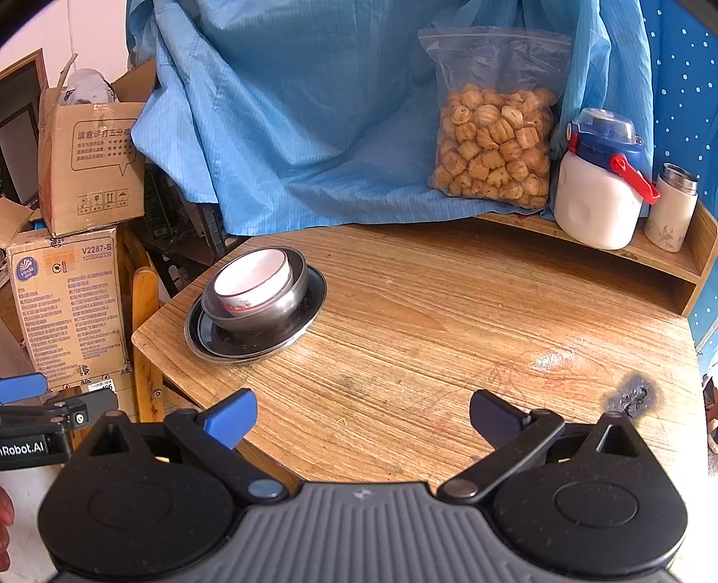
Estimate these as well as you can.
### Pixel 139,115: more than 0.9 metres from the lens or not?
no

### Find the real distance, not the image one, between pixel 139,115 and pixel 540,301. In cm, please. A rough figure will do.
About 65 centimetres.

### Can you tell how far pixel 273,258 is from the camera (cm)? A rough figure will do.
The depth is 36 centimetres.

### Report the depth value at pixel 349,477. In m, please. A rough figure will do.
Roughly 0.25 metres from the viewpoint.

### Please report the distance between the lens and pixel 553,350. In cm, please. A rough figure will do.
That's 31 centimetres.

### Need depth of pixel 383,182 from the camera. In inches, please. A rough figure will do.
Maybe 20 inches.

